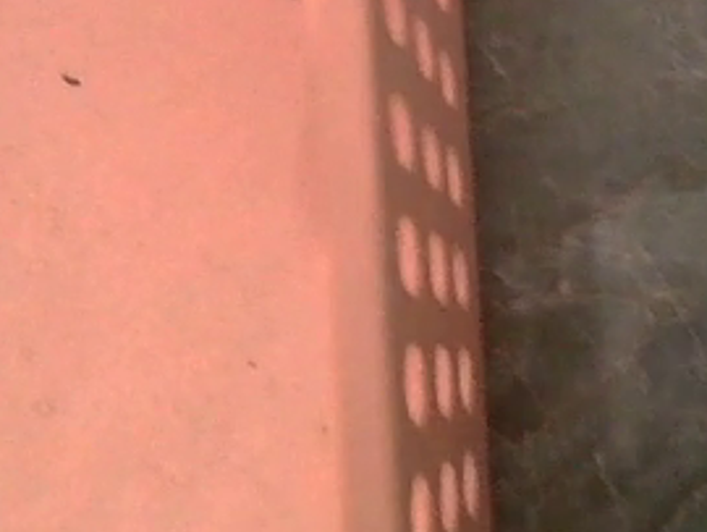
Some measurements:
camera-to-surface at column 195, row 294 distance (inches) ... 7.3
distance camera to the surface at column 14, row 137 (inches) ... 7.9
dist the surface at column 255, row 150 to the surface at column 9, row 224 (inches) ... 2.0
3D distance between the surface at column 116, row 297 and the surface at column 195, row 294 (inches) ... 0.6
